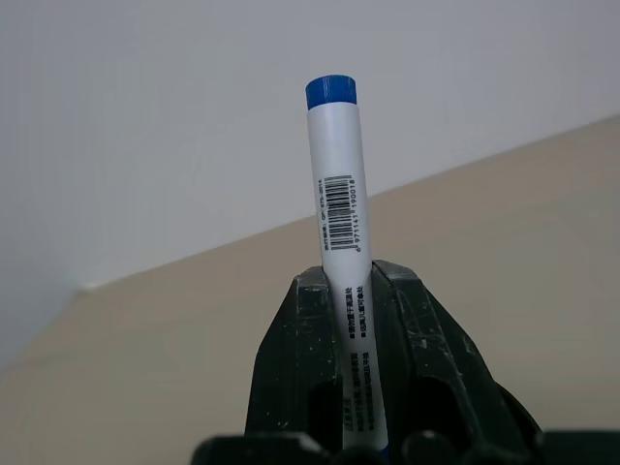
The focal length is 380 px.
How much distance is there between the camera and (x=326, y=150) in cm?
9.0

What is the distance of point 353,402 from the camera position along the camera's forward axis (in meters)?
0.087

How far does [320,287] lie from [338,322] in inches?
0.60

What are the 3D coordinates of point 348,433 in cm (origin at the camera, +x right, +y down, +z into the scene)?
(0.9, 4.6, 8.7)

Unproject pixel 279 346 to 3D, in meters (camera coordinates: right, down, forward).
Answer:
(-0.005, 0.019, 0.066)

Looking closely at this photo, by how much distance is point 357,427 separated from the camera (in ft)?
0.285

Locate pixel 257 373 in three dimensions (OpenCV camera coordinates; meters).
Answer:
(-0.009, 0.023, 0.063)

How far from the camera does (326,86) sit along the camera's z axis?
0.295ft

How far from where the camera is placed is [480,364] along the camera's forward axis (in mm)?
61

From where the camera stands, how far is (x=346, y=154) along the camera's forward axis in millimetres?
90

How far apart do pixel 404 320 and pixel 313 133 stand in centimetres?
4.9

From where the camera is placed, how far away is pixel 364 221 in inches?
3.58

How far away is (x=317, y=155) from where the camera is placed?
0.092 meters

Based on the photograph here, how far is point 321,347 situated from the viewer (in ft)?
0.212
